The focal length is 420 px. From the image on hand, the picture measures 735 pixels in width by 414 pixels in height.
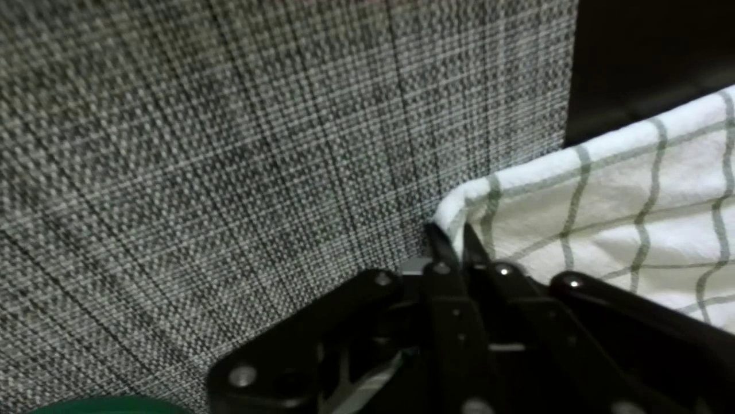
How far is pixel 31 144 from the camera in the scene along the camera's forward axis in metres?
0.105

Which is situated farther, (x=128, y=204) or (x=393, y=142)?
(x=393, y=142)

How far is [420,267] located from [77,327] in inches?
4.49

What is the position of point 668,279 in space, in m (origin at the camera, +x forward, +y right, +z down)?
(0.194, 0.137, 0.033)

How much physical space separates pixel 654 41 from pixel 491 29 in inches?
3.05

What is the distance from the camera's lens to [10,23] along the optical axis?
9.1 cm

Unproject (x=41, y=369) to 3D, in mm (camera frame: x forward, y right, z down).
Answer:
(140, -110, 54)

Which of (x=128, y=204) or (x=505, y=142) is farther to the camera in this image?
(x=505, y=142)

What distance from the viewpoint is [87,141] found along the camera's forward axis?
0.109 metres

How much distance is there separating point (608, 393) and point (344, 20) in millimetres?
106

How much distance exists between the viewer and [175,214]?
0.423 feet

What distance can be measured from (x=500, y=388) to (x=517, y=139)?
11.4cm

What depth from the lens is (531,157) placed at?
17.3cm

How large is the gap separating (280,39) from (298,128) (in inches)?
1.03

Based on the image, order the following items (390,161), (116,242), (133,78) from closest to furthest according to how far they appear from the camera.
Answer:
(133,78) → (116,242) → (390,161)

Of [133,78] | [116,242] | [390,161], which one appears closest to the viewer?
[133,78]

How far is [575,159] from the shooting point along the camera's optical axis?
0.163 m

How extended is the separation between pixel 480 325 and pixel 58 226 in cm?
11.6

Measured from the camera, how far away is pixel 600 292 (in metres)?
0.115

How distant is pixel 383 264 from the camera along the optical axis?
0.174 m

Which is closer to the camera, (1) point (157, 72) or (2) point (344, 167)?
(1) point (157, 72)

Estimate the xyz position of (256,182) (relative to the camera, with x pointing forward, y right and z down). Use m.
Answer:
(0.133, -0.036, -0.008)

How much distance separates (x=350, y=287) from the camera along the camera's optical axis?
0.385 feet
